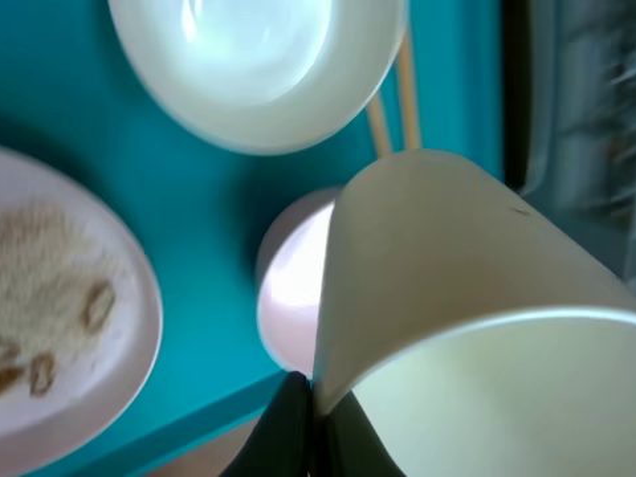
Determine whether the surface at (53, 346) is positioned at a distance of less than 0.1 metres from the camera. Nope
how far between the surface at (386, 420) and the surface at (153, 47)
Tell me briefly. Looks like 0.159 metres.
Figure out whether the surface at (153, 47) or the surface at (188, 372) is nearer the camera. Tell me briefly. The surface at (153, 47).
Depth of the surface at (386, 420) from the viewer? Tell me briefly. Around 0.126 metres.
Which of the surface at (82, 342) and the surface at (525, 410) is the camera farther from? Answer in a sentence. That would be the surface at (82, 342).
Is the surface at (447, 247) in excess of 0.06 metres from the lens? Yep
